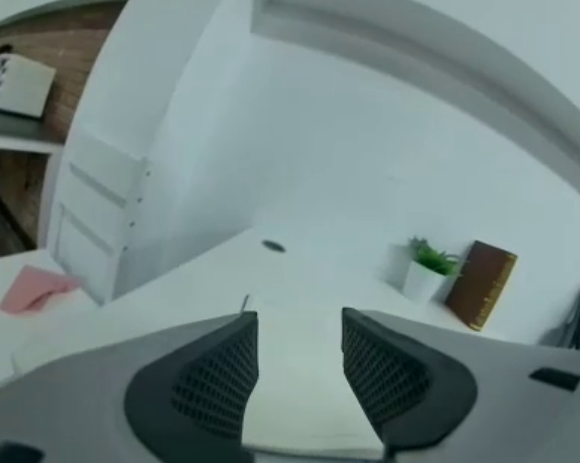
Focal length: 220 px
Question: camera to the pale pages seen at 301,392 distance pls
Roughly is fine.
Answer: 21 centimeters

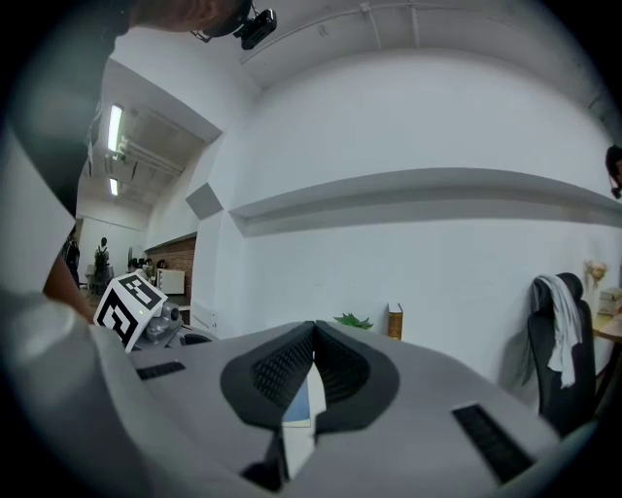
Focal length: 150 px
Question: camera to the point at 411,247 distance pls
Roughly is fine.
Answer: 57 centimeters

